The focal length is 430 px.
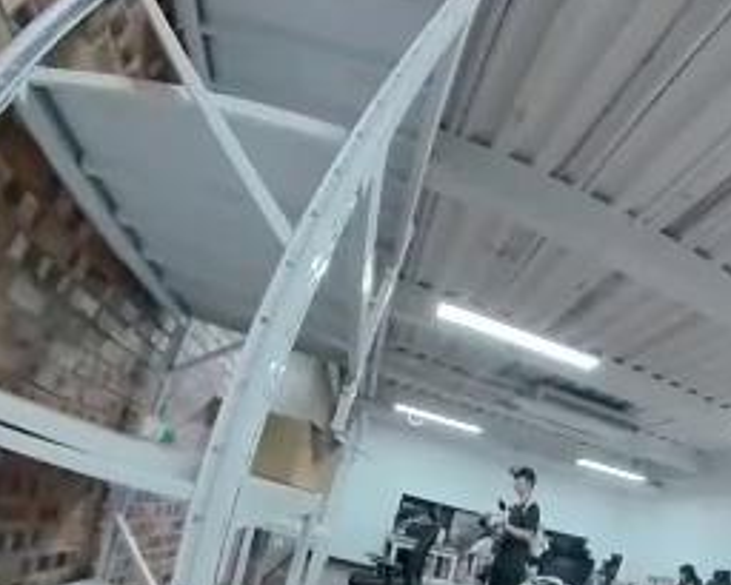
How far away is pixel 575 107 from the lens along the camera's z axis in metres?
1.961

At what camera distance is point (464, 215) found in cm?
293.7

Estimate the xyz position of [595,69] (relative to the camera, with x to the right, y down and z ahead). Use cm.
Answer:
(91.9, -105.4, 176.3)

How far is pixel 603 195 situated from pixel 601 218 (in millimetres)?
136

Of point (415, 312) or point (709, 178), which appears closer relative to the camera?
point (709, 178)

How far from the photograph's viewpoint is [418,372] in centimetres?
462.0

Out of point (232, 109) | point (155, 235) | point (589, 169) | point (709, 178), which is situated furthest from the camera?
point (589, 169)

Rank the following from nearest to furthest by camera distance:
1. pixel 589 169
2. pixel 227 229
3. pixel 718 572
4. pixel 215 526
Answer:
1. pixel 215 526
2. pixel 227 229
3. pixel 589 169
4. pixel 718 572

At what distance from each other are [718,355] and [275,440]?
3.690 meters

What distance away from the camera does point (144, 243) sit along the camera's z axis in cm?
107.9

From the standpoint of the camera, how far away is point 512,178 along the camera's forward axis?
233.9 cm

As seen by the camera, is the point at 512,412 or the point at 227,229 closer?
the point at 227,229

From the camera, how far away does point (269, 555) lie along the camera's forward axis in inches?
150.10

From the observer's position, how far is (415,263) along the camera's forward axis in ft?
12.016

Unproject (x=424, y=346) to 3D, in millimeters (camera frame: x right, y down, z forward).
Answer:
(597, 554, 4580)

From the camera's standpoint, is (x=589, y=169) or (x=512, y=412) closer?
(x=589, y=169)

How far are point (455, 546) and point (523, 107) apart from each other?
4.208m

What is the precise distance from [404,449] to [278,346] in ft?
14.918

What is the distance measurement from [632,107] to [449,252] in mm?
1756

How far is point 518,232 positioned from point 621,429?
2703 mm

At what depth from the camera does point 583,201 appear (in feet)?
7.576

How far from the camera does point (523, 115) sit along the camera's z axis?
2141mm

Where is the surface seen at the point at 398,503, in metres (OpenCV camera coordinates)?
(0.264, 2.270, 4.393)
